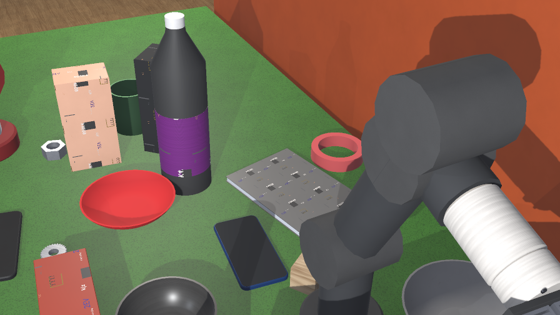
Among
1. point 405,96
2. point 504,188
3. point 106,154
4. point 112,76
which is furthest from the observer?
point 112,76

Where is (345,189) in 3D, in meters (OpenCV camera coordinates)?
(0.116, 0.057, 1.081)

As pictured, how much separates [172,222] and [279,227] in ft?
0.581

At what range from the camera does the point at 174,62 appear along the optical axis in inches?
37.06

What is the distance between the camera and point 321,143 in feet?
3.923

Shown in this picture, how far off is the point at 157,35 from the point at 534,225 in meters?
1.108

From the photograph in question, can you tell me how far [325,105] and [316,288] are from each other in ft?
1.941

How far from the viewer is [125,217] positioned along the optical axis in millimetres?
1015

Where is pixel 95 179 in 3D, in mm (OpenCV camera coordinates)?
(-331, 39, 1108)

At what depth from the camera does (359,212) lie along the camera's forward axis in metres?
0.641

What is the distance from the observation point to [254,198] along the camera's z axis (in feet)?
3.461

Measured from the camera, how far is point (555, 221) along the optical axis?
2.835 feet

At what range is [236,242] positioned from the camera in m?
0.964

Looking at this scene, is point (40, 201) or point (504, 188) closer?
point (504, 188)

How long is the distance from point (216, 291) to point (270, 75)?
701mm

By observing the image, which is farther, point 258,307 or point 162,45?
point 162,45

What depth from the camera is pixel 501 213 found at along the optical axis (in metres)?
0.507
